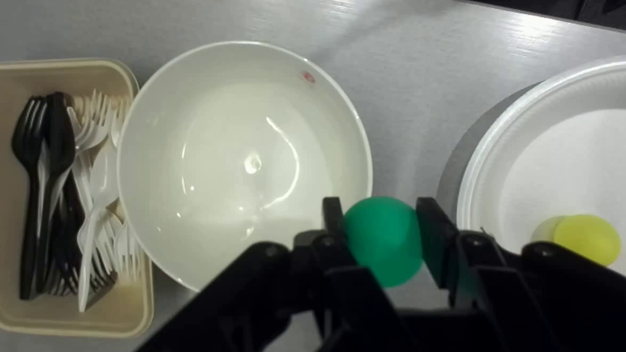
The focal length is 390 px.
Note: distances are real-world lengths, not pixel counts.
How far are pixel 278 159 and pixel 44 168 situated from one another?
210mm

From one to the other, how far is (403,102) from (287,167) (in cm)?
10.9

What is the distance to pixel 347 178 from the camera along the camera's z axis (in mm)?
290

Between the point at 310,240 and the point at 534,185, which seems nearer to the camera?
the point at 310,240

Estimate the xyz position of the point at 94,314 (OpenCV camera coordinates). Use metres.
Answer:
(-0.188, 0.120, 0.334)

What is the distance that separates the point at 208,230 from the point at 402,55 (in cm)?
21.3

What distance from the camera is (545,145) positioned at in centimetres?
31.0

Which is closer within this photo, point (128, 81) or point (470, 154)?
point (128, 81)

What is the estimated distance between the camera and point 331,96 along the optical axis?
0.855 ft

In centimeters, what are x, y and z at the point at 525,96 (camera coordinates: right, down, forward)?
(15.2, -5.7, 28.4)

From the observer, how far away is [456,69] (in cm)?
31.3

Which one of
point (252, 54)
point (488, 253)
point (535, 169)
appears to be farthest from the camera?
point (535, 169)

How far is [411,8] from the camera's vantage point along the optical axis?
0.312 m

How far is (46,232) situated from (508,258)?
0.373 m

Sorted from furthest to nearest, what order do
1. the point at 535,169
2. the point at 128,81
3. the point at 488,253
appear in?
the point at 535,169, the point at 128,81, the point at 488,253

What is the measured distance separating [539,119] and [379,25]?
5.58 inches

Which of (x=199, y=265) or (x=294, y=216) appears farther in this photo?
(x=294, y=216)

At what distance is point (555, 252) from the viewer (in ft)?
0.389

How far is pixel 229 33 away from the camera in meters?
0.331

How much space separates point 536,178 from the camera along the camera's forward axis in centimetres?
31.4

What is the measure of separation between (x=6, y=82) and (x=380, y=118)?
0.313 m

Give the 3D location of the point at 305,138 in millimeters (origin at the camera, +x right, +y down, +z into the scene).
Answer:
(-6, -30, 319)

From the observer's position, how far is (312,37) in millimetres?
323
